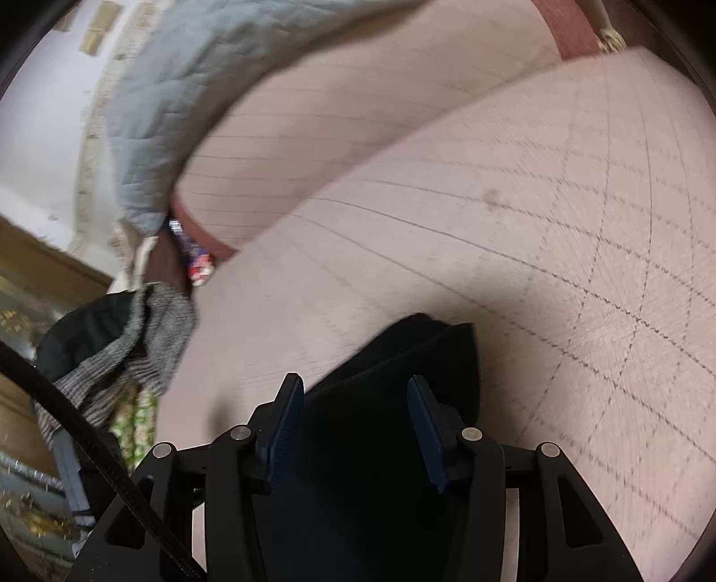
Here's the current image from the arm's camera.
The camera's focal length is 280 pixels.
Operator: Relative to the camera, is pixel 551,435 nearer than pixel 182,296? Answer yes or no.
Robot: yes
Operator: Is it pixel 177,251 or pixel 445,266 that's closer to the camera?
Robot: pixel 445,266
Operator: Does pixel 295,171 fall at a range of less than 6.8 inches from the camera? Answer yes or no.
Robot: no
Operator: distance from camera to pixel 186,237? (Unit: inches) Number only.
Robot: 20.4
Operator: Please tell me the depth of pixel 142,209 as seen from the camera. (Unit: inches) Number only.
Robot: 16.6
Operator: What is the true 3D distance from pixel 551,435 to pixel 182,296? (Unit: inches) Number only.
Robot: 24.0
